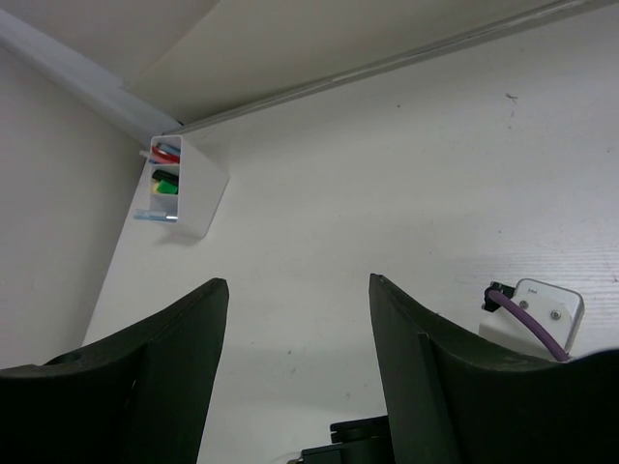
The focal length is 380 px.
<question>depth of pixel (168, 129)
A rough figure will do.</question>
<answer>Pixel (168, 129) appears at a camera distance of 98cm.</answer>
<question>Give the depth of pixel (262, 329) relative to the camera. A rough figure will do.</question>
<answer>Seen from the camera, pixel (262, 329) lies at a depth of 59cm.</answer>
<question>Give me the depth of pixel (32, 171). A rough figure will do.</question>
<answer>The depth of pixel (32, 171) is 81cm.</answer>
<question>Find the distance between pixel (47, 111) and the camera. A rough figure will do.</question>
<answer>The camera sees pixel (47, 111) at a depth of 85cm.</answer>
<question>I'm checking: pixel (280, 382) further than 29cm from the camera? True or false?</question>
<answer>True</answer>
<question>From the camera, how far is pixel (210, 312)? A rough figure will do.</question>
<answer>The depth at pixel (210, 312) is 12cm.</answer>
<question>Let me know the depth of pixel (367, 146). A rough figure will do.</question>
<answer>The camera sees pixel (367, 146) at a depth of 62cm.</answer>
